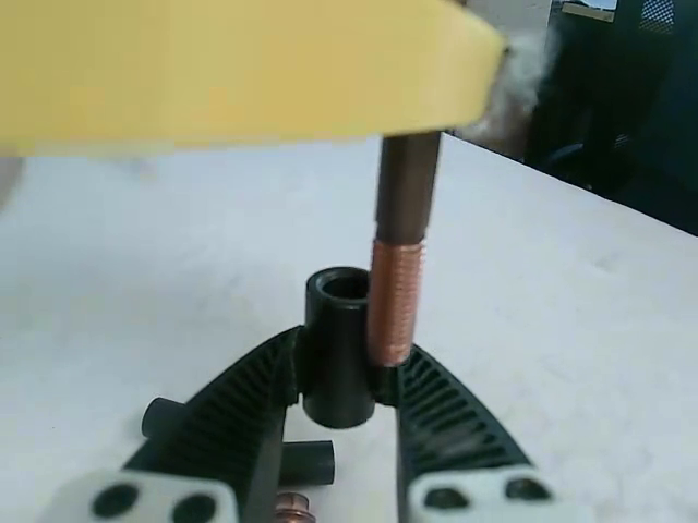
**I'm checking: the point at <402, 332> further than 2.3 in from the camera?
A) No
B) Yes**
B

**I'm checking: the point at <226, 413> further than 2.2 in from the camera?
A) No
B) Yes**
B

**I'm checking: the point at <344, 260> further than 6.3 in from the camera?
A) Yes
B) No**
A

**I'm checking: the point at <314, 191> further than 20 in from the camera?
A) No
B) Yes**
A

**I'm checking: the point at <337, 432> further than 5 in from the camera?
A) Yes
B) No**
A

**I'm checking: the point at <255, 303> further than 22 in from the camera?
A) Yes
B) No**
B

